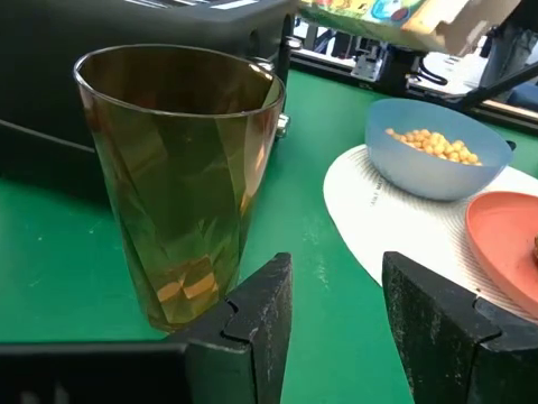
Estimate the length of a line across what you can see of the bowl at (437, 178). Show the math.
Physical span: about 14.7 cm
Opposite edges: (366, 130), (498, 174)
Apparent span = sqrt((498 - 366)^2 + (174 - 130)^2) = 139 px
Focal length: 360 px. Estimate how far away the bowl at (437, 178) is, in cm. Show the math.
Depth = focal length * physical span / apparent span = 360 * 14.7 / 139 = 38.1 cm
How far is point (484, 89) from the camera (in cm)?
68.1
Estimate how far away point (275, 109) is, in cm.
15.1
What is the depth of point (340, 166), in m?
0.44
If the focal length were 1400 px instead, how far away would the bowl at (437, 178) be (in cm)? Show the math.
Depth = focal length * physical span / apparent span = 1400 * 14.7 / 139 = 148.1 cm
